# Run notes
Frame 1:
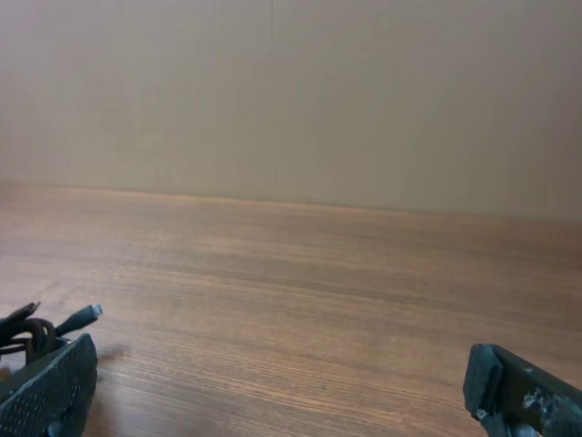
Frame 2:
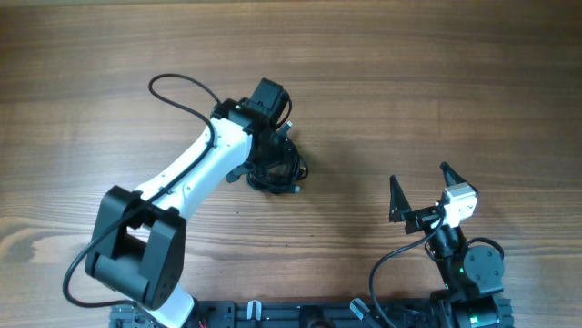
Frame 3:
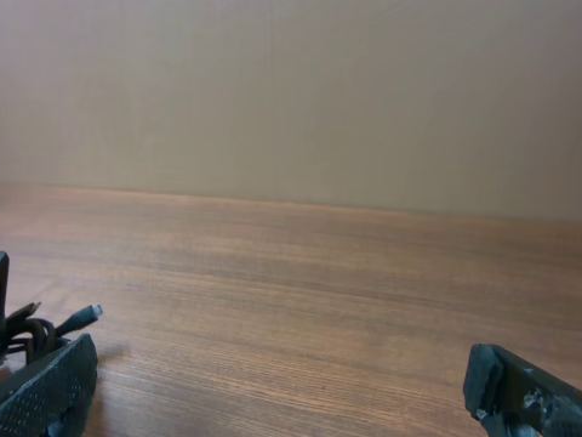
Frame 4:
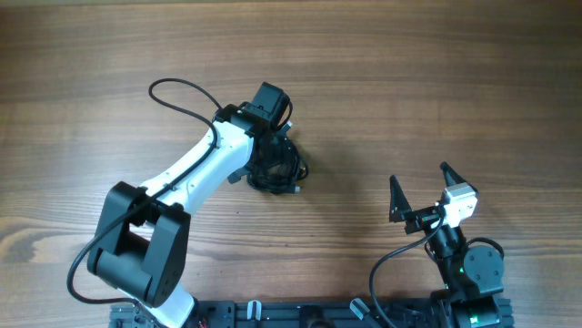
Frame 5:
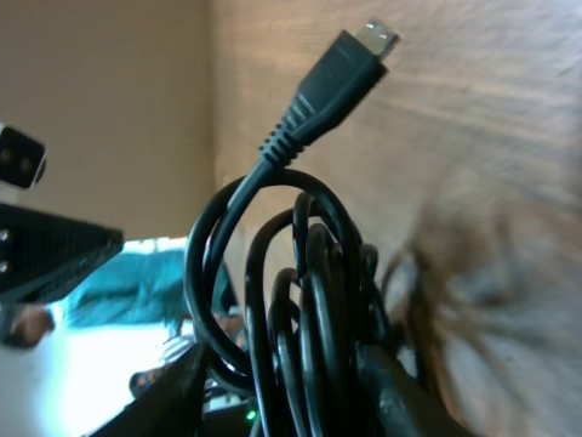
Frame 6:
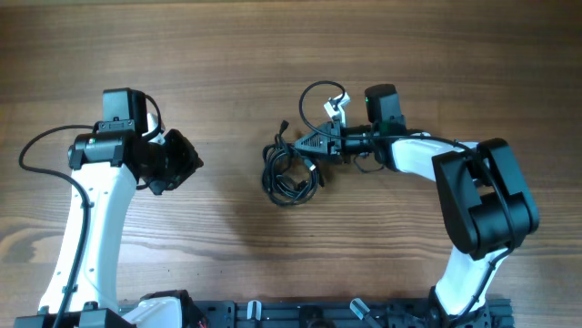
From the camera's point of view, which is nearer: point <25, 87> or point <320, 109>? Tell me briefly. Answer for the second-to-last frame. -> Of point <320, 109> and point <25, 87>, the one nearer the lens is point <320, 109>.
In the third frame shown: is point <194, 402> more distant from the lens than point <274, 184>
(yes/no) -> no
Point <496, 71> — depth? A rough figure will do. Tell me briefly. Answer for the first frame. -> Point <496, 71> has a depth from the camera of 20 inches.
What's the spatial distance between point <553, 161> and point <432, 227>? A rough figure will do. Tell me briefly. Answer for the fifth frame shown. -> distance from point <553, 161> to point <432, 227> is roughly 2 inches
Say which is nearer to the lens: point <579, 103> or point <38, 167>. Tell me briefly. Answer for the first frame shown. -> Comparing how far point <579, 103> and point <38, 167> are from the camera, the nearer is point <579, 103>.
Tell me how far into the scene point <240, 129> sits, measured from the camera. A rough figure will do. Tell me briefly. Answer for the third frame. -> The range from the camera to point <240, 129> is 25 inches.
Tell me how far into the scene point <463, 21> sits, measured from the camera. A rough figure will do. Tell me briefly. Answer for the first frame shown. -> Point <463, 21> sits 20 inches from the camera.
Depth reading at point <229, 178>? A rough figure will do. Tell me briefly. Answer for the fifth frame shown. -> Seen from the camera, point <229, 178> lies at a depth of 26 inches.
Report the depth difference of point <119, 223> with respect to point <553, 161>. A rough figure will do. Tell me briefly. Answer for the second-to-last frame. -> With point <553, 161> set to zero depth, point <119, 223> sits at 29 inches.
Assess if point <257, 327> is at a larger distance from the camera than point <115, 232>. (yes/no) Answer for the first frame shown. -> no
